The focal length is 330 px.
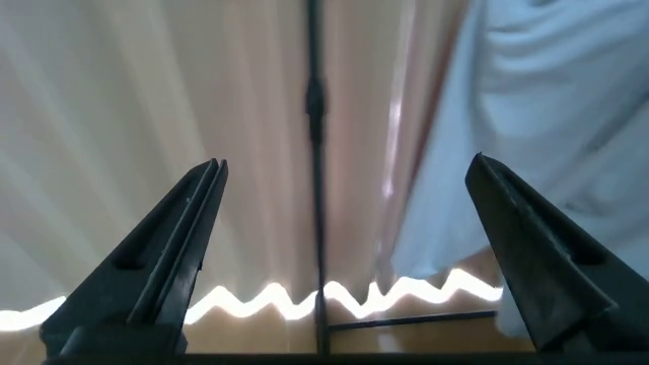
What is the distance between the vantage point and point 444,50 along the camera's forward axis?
576 mm

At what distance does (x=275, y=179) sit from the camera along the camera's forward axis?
0.760 meters

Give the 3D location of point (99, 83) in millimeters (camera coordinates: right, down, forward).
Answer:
(-392, -171, 579)

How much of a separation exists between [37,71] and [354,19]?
1.762 feet

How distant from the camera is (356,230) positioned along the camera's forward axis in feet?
2.895

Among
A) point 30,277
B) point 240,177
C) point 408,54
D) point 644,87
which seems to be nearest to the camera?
point 644,87

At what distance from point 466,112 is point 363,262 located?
1.714 feet

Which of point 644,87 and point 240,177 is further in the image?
point 240,177

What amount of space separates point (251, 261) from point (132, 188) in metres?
0.380

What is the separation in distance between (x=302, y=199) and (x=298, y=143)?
16.1cm

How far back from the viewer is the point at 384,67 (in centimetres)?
58.4

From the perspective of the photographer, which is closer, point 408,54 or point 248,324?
point 408,54

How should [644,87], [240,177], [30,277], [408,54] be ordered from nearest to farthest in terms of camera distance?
[644,87]
[408,54]
[240,177]
[30,277]

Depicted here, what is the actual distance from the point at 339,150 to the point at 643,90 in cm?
49.8

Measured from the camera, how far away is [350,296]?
1070 millimetres

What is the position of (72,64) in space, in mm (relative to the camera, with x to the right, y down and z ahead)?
(-417, -194, 547)

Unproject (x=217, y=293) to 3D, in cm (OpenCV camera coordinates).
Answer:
(-34.4, 37.5, 108.3)

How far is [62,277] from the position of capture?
3.154 feet

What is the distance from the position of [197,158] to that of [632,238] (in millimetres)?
789

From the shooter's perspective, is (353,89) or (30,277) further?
(30,277)

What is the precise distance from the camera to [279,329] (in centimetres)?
103.7

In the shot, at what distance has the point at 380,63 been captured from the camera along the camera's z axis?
583mm

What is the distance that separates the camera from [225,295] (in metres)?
1.081
